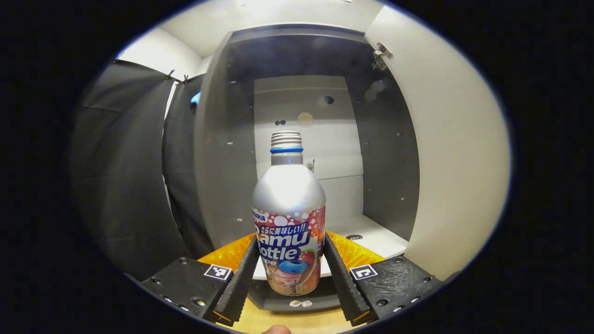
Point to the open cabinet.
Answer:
[306,153]

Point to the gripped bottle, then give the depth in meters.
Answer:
(287, 218), 0.088 meters

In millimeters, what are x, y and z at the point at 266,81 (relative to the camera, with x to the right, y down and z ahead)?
(-106, -366, 448)

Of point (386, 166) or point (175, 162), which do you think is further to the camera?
point (175, 162)

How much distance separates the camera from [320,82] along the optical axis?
45.7 centimetres

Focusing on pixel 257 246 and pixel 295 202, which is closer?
pixel 295 202

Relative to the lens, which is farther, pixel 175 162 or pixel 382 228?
pixel 175 162

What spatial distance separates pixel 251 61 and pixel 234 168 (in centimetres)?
34.7

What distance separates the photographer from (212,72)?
0.163 metres

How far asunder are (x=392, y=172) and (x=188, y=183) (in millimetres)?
835

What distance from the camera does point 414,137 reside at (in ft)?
0.687

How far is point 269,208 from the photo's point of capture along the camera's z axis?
0.091 metres

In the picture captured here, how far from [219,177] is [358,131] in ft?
1.442

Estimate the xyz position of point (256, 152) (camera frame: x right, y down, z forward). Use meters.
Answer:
(-0.120, -0.058, 0.448)

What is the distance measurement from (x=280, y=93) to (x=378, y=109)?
326mm

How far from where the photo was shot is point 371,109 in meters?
0.344

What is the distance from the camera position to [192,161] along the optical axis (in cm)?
61.6

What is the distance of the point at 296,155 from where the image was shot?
0.107 metres

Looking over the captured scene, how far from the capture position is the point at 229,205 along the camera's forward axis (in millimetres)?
232
